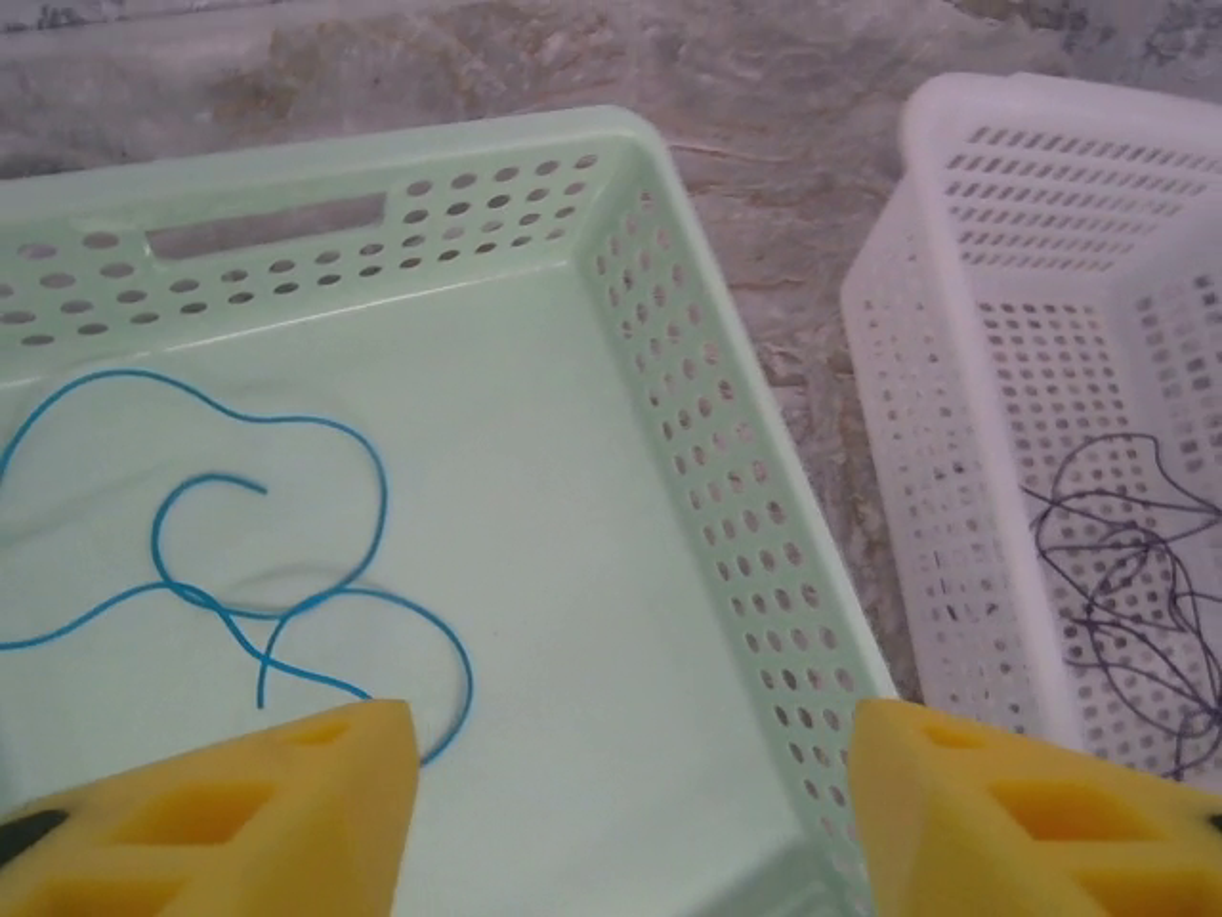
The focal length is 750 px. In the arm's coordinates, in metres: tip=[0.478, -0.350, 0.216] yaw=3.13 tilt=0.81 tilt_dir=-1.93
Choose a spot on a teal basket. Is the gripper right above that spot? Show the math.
Teal basket: pixel (493, 295)
Spot straight below the gripper: (450, 712)
Gap right in the image: about 0.006 m
Gap up in the image: about 0.162 m
Image right, in the arm's axes = (cos(yaw), sin(yaw)) = (cos(3.13), sin(3.13)) = (-1.000, 0.012)
Image up, in the arm's axes = (-sin(yaw), cos(yaw)) = (-0.012, -1.000)
Move = gap right * image right + gap up * image up = 0.006 * (-1.000, 0.012) + 0.162 * (-0.012, -1.000) = (-0.008, -0.162) m
Target = tip + move = (0.478, -0.350) + (-0.008, -0.162) = (0.470, -0.512) m
Distance to move = sqrt((-0.008)^2 + (-0.162)^2) = 0.162 m
Lined up (within 0.02 m)? 0.162 >= 0.02, so no
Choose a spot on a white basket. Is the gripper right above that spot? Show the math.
White basket: pixel (1033, 314)
Spot straight below the gripper: (450, 712)
Gap right in the image: about 0.301 m
Gap up in the image: about 0.203 m
Image right, in the arm's axes = (cos(yaw), sin(yaw)) = (cos(3.13), sin(3.13)) = (-1.000, 0.012)
Image up, in the arm's axes = (-sin(yaw), cos(yaw)) = (-0.012, -1.000)
Move = gap right * image right + gap up * image up = 0.301 * (-1.000, 0.012) + 0.203 * (-0.012, -1.000) = (-0.303, -0.199) m
Target = tip + move = (0.478, -0.350) + (-0.303, -0.199) = (0.175, -0.549) m
Distance to move = sqrt((-0.303)^2 + (-0.199)^2) = 0.363 m
Lined up (within 0.02 m)? 0.363 >= 0.02, so no
